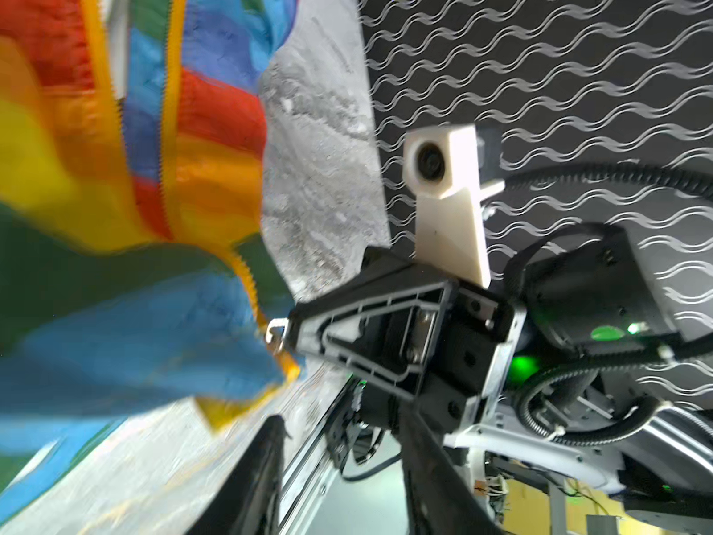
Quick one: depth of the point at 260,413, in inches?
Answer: 12.8 in
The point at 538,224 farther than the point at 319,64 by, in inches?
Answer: 5.1 in
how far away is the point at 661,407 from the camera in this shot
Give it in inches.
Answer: 10.9 in
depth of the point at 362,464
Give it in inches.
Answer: 19.1 in
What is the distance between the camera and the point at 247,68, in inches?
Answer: 9.9 in
